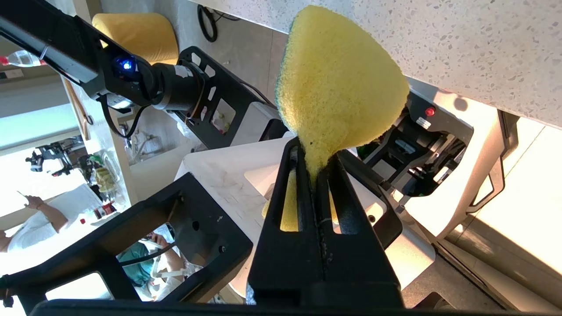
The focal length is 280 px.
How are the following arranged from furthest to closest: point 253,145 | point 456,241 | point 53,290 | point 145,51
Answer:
point 145,51 > point 456,241 > point 253,145 > point 53,290

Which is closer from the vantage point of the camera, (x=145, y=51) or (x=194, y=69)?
(x=194, y=69)

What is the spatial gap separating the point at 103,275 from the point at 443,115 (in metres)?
0.920

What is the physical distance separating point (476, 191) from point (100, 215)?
1.773 metres

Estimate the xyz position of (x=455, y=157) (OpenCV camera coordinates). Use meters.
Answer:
(0.594, 0.001, 0.971)

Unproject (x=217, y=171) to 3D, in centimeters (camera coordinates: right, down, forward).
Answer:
(-6.3, 1.3, 27.4)

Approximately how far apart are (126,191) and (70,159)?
3018 mm

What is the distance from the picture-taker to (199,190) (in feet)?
0.808

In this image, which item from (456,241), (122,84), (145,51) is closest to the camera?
(122,84)

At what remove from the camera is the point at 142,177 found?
1.642 meters

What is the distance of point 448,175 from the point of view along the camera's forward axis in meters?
0.932

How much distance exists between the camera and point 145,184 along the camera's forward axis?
1.590 meters

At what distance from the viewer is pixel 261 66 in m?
1.673

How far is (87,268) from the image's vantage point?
0.221 m

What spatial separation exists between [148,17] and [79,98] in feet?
3.079

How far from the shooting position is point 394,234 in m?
0.389

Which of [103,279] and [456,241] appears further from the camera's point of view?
[456,241]

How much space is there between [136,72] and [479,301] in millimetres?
586

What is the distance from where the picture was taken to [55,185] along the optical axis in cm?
381.6

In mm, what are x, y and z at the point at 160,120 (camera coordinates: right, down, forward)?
(-1286, -388, 3009)

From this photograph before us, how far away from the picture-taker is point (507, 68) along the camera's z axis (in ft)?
0.782

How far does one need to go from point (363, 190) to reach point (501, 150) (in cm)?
65.7

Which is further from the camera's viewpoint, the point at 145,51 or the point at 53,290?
the point at 145,51
